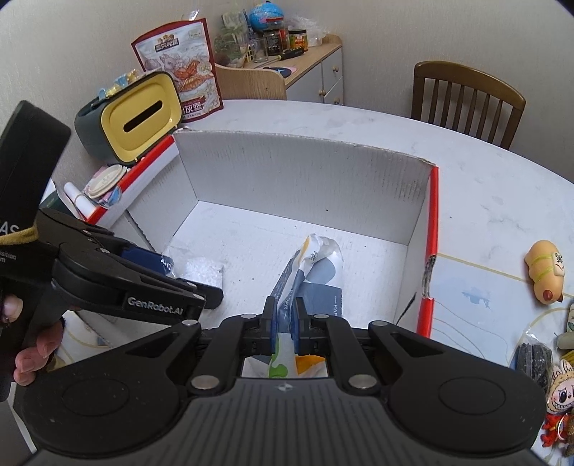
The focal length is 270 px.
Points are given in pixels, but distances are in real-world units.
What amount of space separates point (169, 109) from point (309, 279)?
0.479m

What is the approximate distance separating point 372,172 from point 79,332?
36.9 centimetres

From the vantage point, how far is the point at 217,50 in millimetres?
602

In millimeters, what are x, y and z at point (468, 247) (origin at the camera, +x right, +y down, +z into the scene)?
(210, 10, 255)

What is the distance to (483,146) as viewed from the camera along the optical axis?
0.371 meters

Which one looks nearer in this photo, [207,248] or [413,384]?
[413,384]

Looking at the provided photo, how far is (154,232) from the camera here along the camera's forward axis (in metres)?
0.280

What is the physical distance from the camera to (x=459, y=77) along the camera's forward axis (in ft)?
2.190

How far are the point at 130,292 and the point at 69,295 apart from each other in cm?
3.1

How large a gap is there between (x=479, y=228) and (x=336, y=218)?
18.7cm

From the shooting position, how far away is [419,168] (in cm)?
19.3

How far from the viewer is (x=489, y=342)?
0.187 metres

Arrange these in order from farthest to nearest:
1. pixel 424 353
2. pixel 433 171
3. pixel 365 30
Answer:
pixel 365 30 → pixel 433 171 → pixel 424 353

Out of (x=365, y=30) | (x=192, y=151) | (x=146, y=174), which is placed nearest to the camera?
(x=146, y=174)

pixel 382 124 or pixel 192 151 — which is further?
pixel 382 124

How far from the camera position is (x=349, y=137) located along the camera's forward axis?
1.343 ft

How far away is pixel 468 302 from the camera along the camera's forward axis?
0.217 metres

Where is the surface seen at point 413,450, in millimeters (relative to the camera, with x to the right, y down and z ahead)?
(23, 38, 33)

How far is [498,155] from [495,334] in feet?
1.133

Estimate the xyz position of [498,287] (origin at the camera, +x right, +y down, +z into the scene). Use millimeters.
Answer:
(230, 52, 219)

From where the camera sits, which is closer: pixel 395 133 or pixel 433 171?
pixel 433 171

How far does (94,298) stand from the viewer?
96 mm

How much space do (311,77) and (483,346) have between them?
29.09 inches
